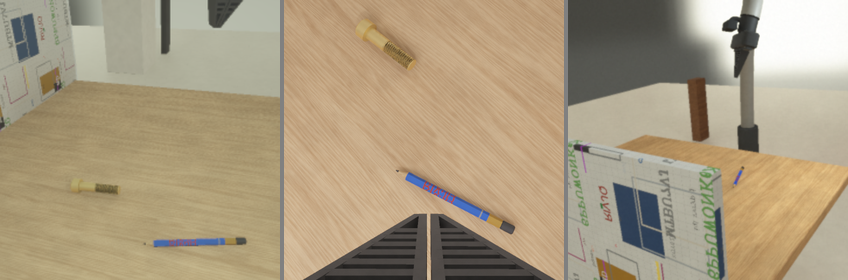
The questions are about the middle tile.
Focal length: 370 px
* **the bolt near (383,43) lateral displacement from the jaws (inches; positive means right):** -2.1
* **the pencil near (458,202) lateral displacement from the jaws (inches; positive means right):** 1.3
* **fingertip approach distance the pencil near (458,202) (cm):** 27.8
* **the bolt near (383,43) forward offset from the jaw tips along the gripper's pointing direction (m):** 0.334
